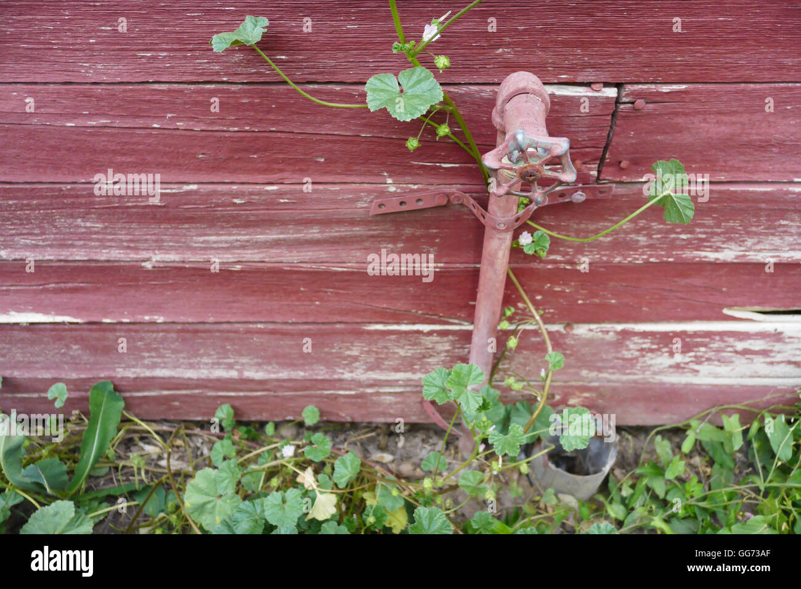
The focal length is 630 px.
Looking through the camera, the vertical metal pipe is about 58.9 centimetres away.
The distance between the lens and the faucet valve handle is 42.2 centimetres.
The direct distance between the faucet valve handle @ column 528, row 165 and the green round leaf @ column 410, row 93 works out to 12.3 centimetres.
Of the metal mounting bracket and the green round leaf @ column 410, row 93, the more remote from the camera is the metal mounting bracket.
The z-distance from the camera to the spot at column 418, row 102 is 48.1 centimetres.
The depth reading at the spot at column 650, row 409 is 78.2 centimetres.
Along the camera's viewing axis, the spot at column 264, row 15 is 51.2 centimetres out.
